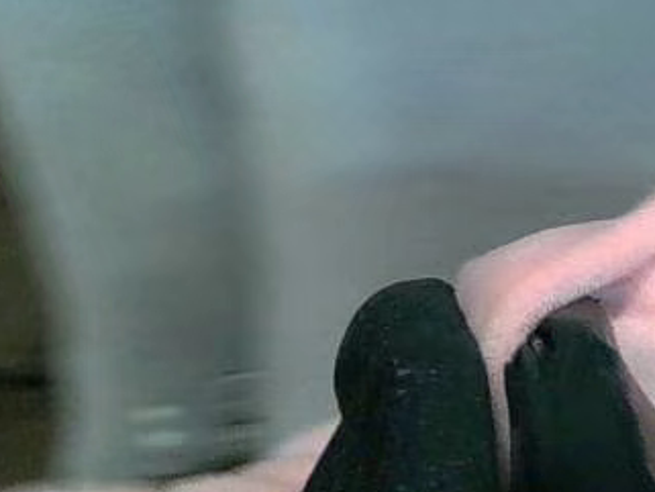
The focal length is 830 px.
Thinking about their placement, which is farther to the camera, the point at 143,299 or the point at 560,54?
the point at 143,299

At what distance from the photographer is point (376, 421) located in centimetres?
6.6

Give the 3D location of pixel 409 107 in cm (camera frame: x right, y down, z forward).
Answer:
(2.4, -4.0, 24.1)

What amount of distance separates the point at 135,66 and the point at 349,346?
266 millimetres

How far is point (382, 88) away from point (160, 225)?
6.02 inches

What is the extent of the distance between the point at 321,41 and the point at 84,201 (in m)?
0.17

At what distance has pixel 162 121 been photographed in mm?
333

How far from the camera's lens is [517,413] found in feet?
0.22

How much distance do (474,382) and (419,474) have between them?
1.1cm

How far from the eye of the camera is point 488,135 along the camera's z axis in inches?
9.60

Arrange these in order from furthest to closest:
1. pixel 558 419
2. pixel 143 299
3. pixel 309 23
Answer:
1. pixel 143 299
2. pixel 309 23
3. pixel 558 419

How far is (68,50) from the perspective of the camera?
0.33m

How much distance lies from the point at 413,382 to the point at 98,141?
0.978ft

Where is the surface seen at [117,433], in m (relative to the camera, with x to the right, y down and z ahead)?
(-0.107, 0.096, 0.437)

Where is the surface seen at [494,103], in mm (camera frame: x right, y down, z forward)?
(49, -42, 241)

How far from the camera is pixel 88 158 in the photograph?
35.0 centimetres

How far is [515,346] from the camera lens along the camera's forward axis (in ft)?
0.24

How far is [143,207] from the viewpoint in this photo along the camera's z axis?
35.7 centimetres

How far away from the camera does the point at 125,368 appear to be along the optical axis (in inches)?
16.23

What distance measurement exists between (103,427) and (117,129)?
0.17m

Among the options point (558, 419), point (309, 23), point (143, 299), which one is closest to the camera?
point (558, 419)

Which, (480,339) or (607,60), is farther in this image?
(607,60)

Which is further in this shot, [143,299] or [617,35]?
[143,299]
